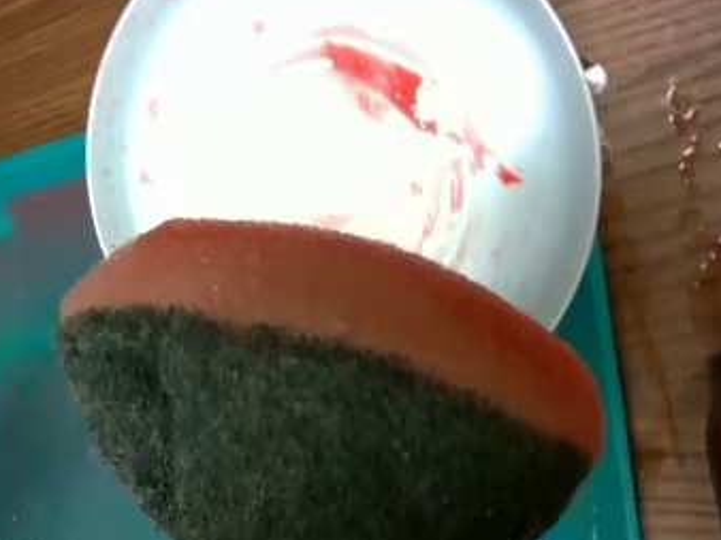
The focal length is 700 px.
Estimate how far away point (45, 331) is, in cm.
34.4
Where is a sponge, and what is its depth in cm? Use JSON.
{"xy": [344, 415], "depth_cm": 6.8}
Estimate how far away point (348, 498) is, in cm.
7.0
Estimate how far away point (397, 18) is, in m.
0.226
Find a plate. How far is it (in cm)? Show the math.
Pixel: (355, 103)
Opposite edges: (98, 79), (599, 162)
Span in pixels = √((599 - 98)² + (162 - 79)²) = 508 px
Physical span ≈ 17.8 cm
Distance = focal length × physical span / span in pixels = 700 × 17.8 / 508 = 24.5 cm
